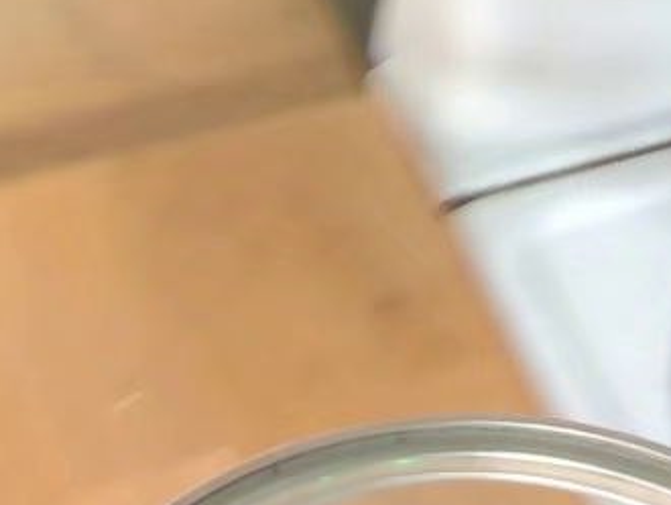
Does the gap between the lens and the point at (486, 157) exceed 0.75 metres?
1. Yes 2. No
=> 2
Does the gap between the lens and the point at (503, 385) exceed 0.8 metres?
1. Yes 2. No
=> 2
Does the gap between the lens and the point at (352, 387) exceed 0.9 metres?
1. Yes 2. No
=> 2
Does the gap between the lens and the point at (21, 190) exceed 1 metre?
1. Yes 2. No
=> 2
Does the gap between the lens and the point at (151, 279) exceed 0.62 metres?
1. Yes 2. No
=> 2
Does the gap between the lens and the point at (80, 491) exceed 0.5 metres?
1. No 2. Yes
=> 1
